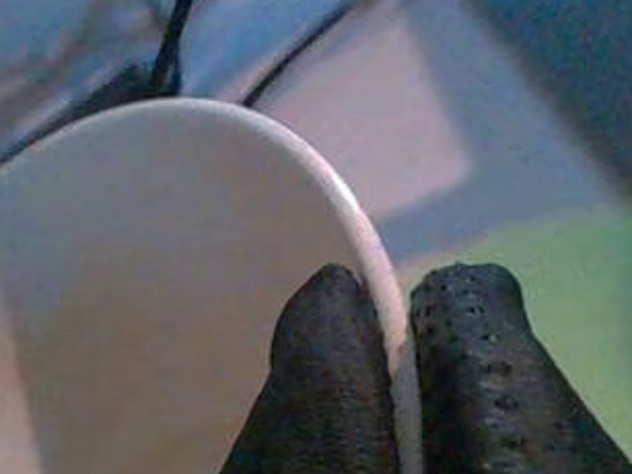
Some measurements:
<question>whats closer to the camera the spot at (x=171, y=64) or the spot at (x=340, y=211)</question>
<answer>spot at (x=340, y=211)</answer>
<question>Q: distance between the spot at (x=171, y=64) and the spot at (x=630, y=281), in mm?</question>
<answer>272</answer>
<question>Depth reading at the spot at (x=33, y=114), in mm?</question>
<answer>436</answer>
<question>Looking at this photo, what's the depth of the spot at (x=287, y=462), in mm?</question>
<answer>66</answer>
